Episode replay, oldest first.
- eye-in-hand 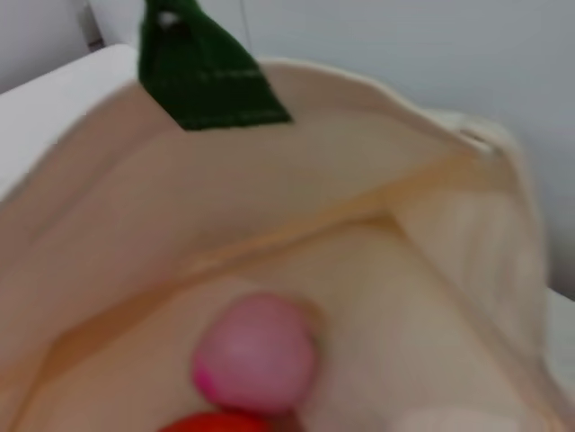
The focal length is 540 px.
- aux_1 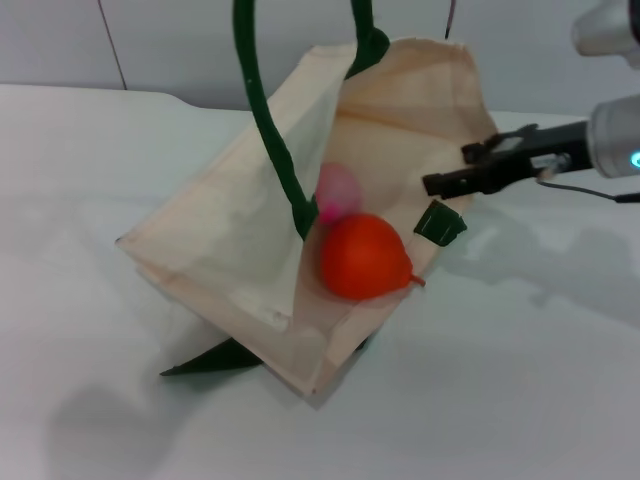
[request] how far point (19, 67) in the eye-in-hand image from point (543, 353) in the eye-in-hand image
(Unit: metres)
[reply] 0.735 metres
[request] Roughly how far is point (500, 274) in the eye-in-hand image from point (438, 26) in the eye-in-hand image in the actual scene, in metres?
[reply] 0.162 metres
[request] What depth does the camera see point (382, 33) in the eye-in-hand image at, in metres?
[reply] 0.385 metres
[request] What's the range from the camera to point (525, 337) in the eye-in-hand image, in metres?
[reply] 0.320 metres
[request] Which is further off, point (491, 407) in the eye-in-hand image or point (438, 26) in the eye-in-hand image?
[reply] Point (438, 26) in the eye-in-hand image
